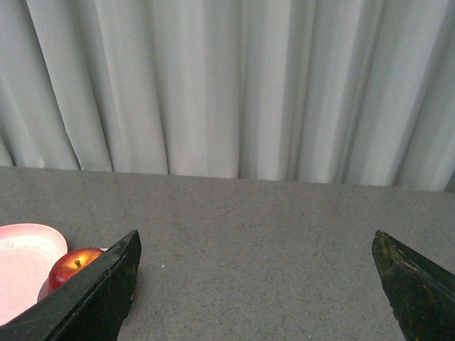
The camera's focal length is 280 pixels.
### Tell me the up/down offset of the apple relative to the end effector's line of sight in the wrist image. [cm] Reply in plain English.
Moving 20.1cm down aligns it.

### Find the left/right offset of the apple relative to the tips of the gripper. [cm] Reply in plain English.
About 19.9cm left, I think.

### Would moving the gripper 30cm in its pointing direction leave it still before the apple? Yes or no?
No

